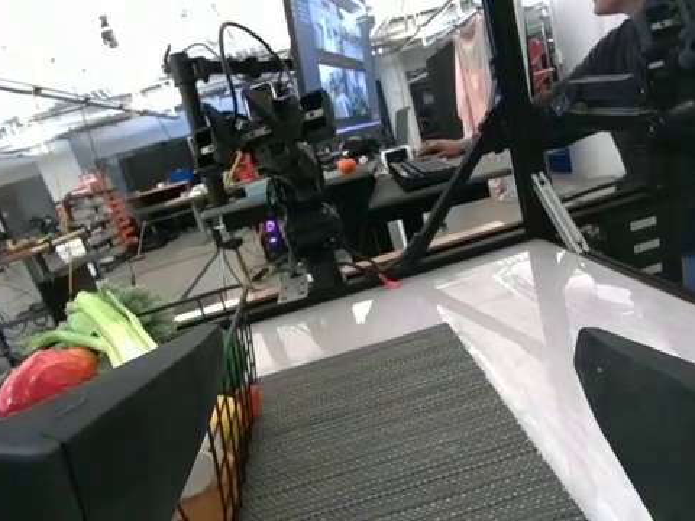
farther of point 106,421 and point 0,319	point 0,319
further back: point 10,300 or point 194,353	point 10,300
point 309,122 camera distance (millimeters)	638
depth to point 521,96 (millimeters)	686
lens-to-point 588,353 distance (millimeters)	101
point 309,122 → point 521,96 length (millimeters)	319
